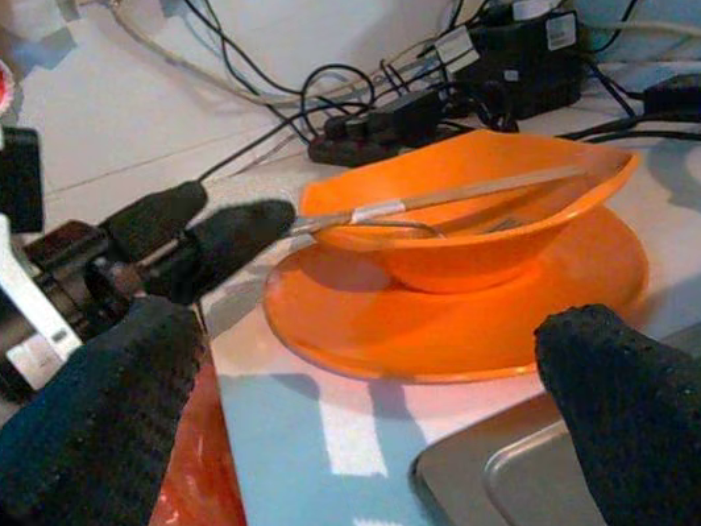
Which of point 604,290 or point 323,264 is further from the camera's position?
point 323,264

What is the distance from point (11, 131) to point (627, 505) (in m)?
0.23

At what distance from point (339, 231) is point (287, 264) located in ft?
0.31

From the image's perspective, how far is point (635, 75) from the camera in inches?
23.14

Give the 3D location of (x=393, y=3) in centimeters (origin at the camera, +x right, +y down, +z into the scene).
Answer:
(6.1, -37.1, 76.2)

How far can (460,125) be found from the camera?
58.8 cm

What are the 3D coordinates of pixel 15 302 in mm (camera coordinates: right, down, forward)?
(-125, 15, 193)

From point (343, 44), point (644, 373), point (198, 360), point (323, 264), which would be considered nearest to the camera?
point (644, 373)

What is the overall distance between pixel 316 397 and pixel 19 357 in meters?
0.13

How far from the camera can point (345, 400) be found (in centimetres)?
25.6

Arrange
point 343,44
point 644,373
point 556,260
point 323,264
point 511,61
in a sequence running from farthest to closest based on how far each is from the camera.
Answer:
point 343,44, point 511,61, point 323,264, point 556,260, point 644,373

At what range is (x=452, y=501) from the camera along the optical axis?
185mm

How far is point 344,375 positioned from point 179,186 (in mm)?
125

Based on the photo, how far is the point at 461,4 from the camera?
758 mm

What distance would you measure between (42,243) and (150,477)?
17.7 cm

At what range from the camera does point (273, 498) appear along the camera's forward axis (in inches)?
8.39

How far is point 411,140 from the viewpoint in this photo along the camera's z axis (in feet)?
1.81

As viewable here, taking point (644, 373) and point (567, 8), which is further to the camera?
point (567, 8)

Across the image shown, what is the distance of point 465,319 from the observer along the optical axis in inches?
11.00

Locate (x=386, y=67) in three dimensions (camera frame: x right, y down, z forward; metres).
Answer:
(0.053, -0.282, 0.771)

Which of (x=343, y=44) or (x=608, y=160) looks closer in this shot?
(x=608, y=160)

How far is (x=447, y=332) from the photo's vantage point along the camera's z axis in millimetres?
273

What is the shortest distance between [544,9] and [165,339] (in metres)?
0.66
